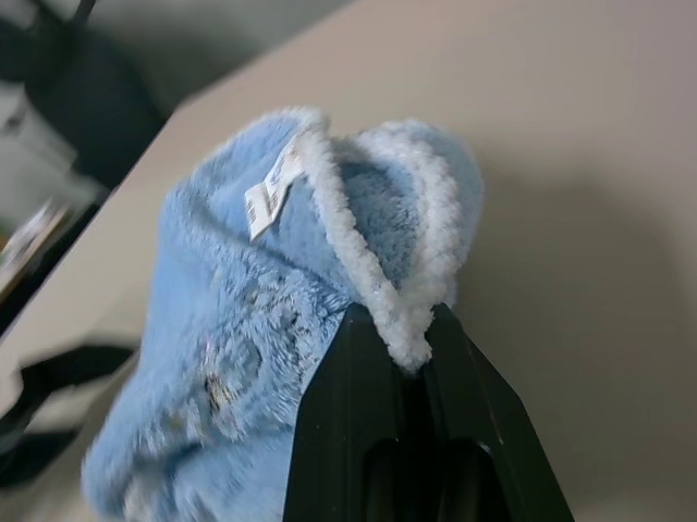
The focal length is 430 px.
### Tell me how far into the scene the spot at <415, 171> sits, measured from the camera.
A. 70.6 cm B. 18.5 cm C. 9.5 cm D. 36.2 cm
C

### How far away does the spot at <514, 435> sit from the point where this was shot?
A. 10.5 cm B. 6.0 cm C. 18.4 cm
B

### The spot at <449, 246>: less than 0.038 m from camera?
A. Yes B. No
B

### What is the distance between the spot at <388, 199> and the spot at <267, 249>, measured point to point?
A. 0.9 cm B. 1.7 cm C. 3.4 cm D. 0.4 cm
C

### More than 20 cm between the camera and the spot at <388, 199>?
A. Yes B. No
B

